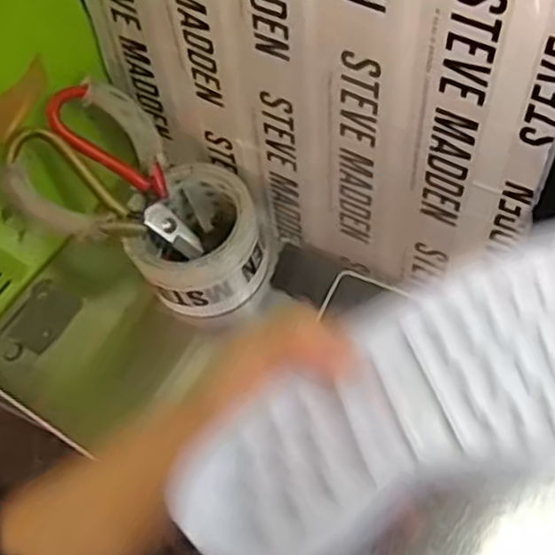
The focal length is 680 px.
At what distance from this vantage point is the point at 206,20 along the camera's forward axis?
1.379 feet

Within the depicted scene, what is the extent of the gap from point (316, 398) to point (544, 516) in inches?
9.82

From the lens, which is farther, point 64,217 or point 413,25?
point 64,217

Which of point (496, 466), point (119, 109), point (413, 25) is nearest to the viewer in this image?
point (496, 466)

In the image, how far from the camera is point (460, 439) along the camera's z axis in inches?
10.18

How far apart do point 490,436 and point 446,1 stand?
198 mm

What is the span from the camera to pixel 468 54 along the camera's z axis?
1.054ft

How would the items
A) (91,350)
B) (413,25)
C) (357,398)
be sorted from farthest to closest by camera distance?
(91,350) > (413,25) > (357,398)

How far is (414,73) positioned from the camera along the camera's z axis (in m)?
0.350

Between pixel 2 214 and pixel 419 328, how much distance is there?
1.214ft

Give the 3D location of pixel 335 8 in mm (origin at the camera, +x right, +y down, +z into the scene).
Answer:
(31, -145, 350)

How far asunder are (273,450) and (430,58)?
0.677 feet

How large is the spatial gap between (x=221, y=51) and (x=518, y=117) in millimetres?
203

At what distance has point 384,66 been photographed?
1.187 feet

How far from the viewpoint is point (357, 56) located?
14.47 inches

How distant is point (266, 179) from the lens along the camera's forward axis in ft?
1.712

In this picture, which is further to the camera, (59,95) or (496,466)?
(59,95)

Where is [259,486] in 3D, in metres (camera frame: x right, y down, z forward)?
(-0.006, 0.084, 0.293)

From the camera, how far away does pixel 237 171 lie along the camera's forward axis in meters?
0.544

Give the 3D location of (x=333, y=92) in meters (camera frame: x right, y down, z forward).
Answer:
(0.034, -0.113, 0.402)

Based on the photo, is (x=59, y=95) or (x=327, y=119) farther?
(x=59, y=95)

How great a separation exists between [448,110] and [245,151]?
19.3 centimetres

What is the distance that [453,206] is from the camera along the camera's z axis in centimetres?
41.7
